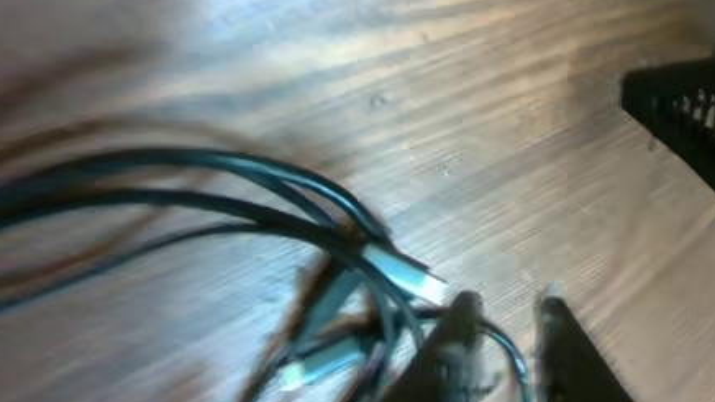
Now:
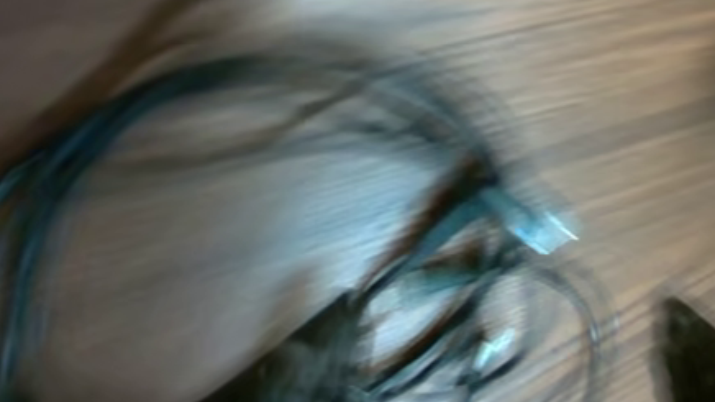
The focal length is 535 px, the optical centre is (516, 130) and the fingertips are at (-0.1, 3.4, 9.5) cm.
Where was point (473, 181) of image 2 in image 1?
[355, 242]
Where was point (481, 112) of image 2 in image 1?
[361, 166]
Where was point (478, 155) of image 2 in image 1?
[356, 213]
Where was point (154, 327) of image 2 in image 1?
out of view
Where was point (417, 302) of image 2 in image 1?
[324, 373]
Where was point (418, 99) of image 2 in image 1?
[282, 172]
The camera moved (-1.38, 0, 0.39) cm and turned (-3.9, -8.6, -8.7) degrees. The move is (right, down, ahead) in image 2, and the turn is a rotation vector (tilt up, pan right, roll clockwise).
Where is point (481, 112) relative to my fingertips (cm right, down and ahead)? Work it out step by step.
In image 1: (361, 166)
Lens distortion: small
Corrected for the turn = (361, 166) rotated by (3.9, 8.6, 8.7) degrees = (444, 112)
Disparity in x = 444 - 481 = -37 px
Pixels from centre = 444 - 516 = -72 px
Depth = (focal length · move right - pixels from centre · move ahead) / disparity = (535 · (-1.38) - (-72) · 0.39) / (-37) = (-738.3 - (-28.08)) / (-37) = -710.22 / (-37) = 19.2 cm
Right of the camera = (x - centre x) · depth / focal length = (481 - 516) · 19.2 / 535 = -1.3 cm
Down from the camera = (y - centre y) · depth / focal length = (112 - 130) · 19.2 / 535 = -0.6 cm
From the fingertips = (right, down, depth) - fingertips = (-1.3, -0.6, 19.2) - (-0.1, 3.4, 9.5) = (-1.2, -4.0, 9.7) cm
Would closing now pinch that exact spot? no
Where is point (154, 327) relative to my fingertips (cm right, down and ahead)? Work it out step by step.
In image 1: out of view, so can't triangulate
Depth ≈ 17.1 cm
Right of the camera ≈ -11.7 cm
Down from the camera ≈ 6.4 cm
From the fingertips = (right, down, depth) - fingertips = (-11.7, 6.4, 17.1) - (-0.1, 3.4, 9.5) = (-11.6, 3.0, 7.6) cm
Would closing now pinch that exact spot? no
